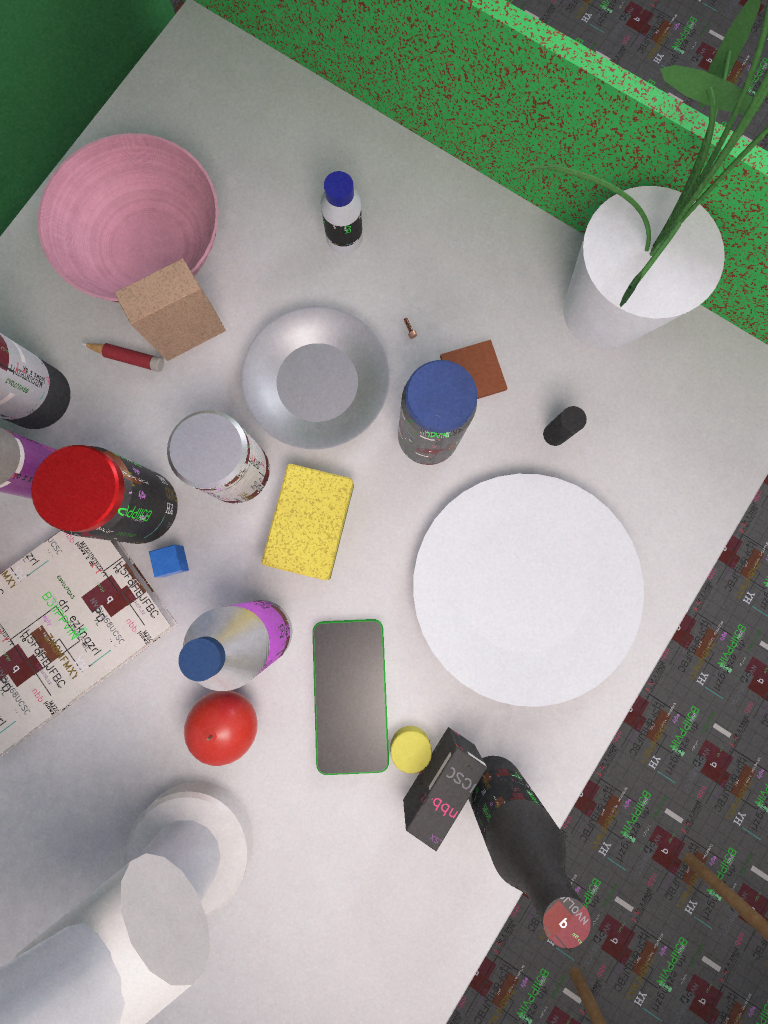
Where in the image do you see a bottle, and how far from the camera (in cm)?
[234, 644], 42.9 cm

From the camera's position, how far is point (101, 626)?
57.8 cm

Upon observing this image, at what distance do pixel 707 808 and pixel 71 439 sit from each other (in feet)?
5.147

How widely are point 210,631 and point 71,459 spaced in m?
0.199

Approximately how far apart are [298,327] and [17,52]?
42.4 centimetres

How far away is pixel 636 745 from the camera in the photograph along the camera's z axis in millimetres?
1369

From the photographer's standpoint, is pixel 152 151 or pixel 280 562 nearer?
pixel 280 562

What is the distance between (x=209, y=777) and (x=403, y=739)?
0.680 feet

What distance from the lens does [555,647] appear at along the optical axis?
59.2 centimetres

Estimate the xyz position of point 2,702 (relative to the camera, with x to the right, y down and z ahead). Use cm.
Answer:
(-39.0, 19.5, 56.9)

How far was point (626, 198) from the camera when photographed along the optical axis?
1.515 feet

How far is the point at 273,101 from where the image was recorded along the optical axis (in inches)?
26.38

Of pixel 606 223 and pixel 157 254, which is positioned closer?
pixel 606 223

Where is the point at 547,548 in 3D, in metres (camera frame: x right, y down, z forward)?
(0.177, 0.040, 0.604)

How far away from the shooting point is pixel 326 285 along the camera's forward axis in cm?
64.3

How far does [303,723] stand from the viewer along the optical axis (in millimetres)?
587

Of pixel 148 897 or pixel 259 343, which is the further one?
pixel 259 343

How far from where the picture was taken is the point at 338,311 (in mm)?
617
